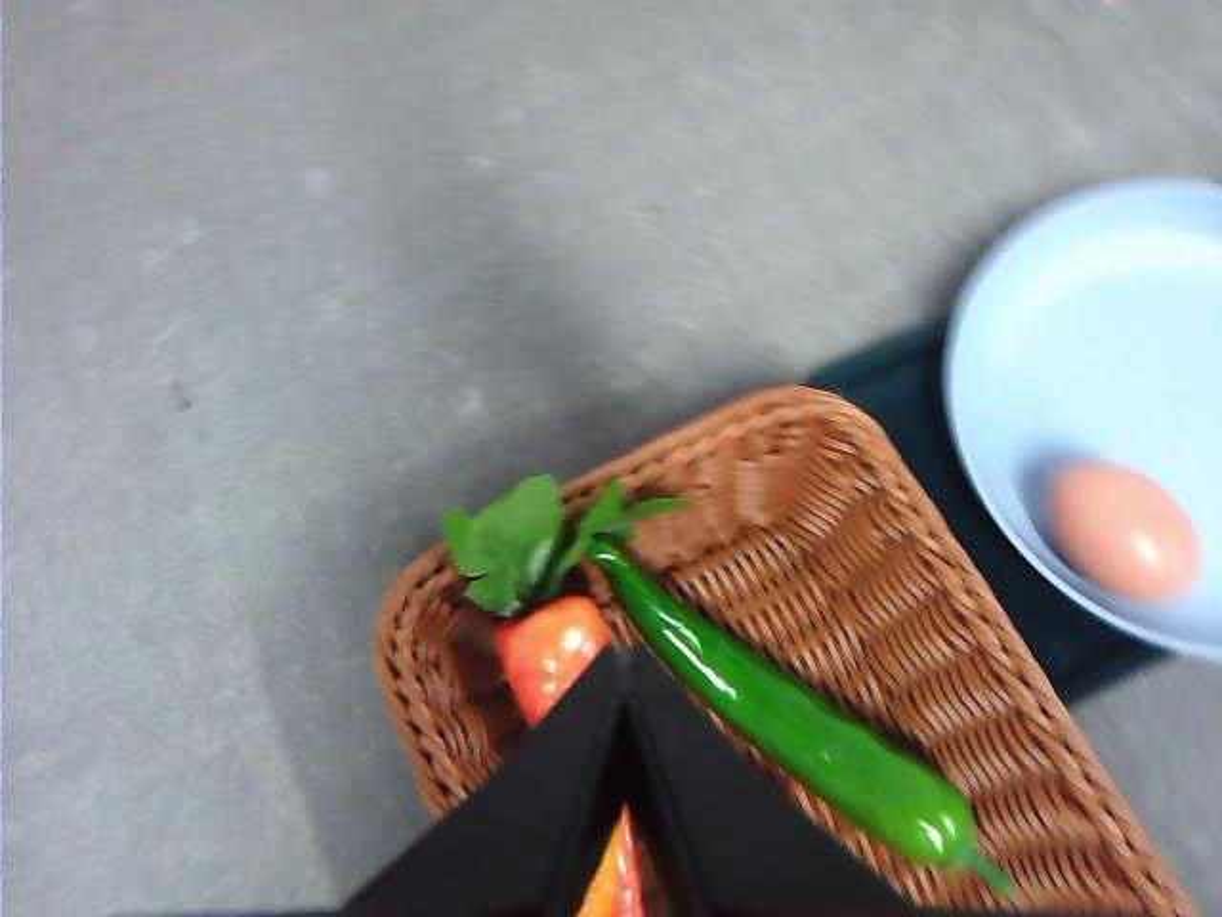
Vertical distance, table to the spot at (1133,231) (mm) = 18
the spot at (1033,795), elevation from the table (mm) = 47
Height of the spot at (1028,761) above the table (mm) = 52
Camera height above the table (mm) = 362
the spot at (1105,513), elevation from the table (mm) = 39
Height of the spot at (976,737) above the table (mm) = 38
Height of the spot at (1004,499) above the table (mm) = 16
